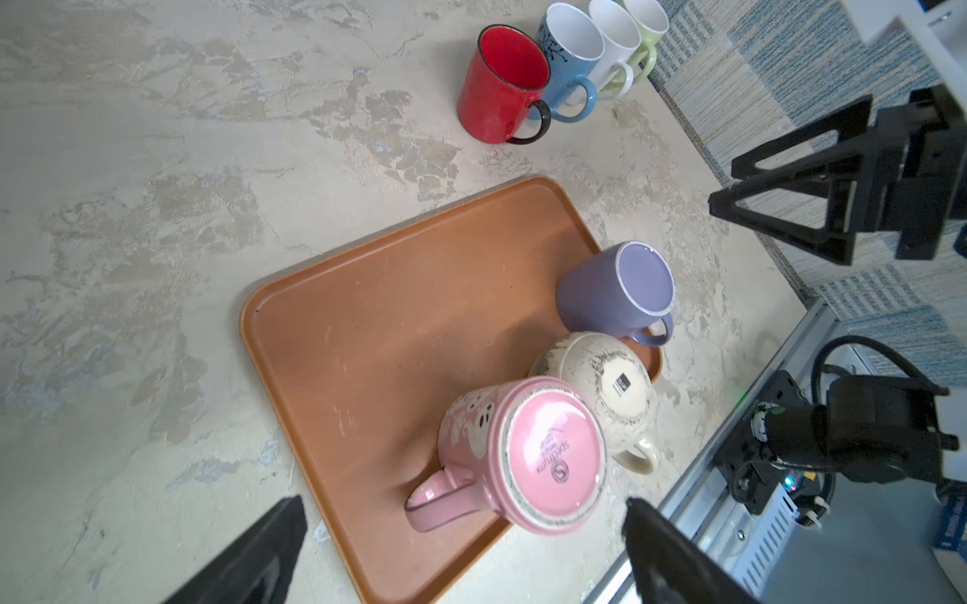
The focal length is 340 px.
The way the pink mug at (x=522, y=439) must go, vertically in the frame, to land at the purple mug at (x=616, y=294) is up.
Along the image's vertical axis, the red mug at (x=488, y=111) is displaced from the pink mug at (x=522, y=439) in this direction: up.
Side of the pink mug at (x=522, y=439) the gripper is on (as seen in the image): left
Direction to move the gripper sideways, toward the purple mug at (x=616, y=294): right.
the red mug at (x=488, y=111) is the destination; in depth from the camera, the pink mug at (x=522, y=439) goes farther
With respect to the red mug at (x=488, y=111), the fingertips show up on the left side of the frame.
